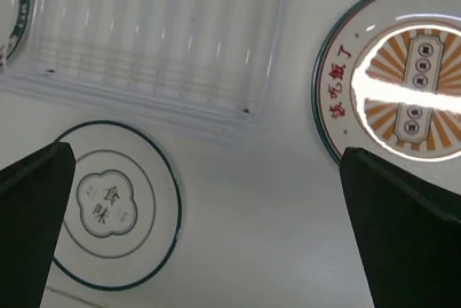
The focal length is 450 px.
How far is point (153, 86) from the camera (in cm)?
48.0
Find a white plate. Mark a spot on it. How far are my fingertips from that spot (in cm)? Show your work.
Where the fingertips would meet: pixel (203, 154), depth ~ 14.9 cm
White plate: pixel (120, 229), depth ~ 48.6 cm
Forward = object depth - fingertip depth = 48.6 - 14.9 = 33.7 cm
Right of the fingertips ~ -9.6 cm
Down from the fingertips ~ 13.0 cm
Distance = sqrt(forward**2 + right**2 + down**2) = sqrt(33.7**2 + (-9.6)**2 + 13.0**2) = 37.4 cm
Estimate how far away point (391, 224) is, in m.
0.108
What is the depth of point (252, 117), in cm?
44.8
